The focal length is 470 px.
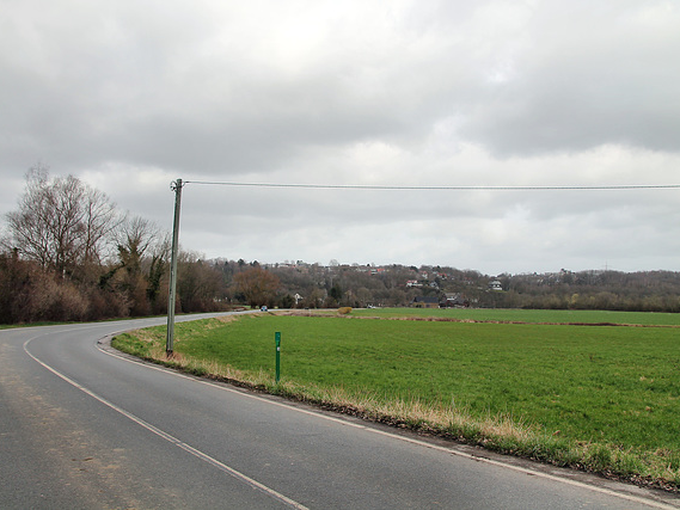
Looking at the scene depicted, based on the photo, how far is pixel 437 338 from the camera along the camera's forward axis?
4033cm

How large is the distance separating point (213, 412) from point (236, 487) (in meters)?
4.10

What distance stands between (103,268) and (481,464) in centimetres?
5770

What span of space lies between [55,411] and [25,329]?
2904 centimetres

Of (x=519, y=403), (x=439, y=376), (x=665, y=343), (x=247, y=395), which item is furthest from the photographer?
(x=665, y=343)

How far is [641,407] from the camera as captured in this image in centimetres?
1381

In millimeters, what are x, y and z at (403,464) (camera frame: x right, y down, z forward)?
(828, 2740, 6156)

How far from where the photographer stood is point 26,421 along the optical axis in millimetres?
8018

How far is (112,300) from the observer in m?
52.9

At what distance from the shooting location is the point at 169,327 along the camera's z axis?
18.8 meters

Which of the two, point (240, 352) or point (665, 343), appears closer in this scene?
point (240, 352)

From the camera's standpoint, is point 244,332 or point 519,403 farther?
point 244,332

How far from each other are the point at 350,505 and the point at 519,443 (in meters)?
3.35

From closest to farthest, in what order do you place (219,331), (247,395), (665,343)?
(247,395) → (665,343) → (219,331)

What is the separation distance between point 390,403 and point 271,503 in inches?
227

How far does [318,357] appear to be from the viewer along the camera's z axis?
26021 mm

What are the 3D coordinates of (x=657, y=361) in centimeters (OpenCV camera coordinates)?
(1690, 567, 2511)

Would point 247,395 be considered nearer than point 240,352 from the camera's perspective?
Yes

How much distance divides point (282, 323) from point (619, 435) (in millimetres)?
50426

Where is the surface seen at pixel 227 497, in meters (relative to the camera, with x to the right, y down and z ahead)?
(-1.17, 2.54, 4.90)

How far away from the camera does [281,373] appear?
63.4 ft

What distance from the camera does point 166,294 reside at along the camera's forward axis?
228 ft

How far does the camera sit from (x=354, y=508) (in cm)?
470
